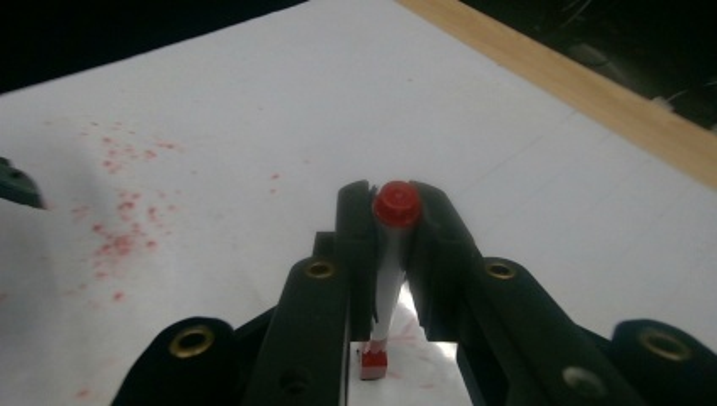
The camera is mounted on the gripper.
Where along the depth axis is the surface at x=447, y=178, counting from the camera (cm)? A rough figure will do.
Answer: Approximately 25 cm.
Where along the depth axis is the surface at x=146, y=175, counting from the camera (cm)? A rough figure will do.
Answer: Approximately 24 cm.
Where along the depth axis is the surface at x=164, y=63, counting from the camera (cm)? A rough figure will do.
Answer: Approximately 31 cm.
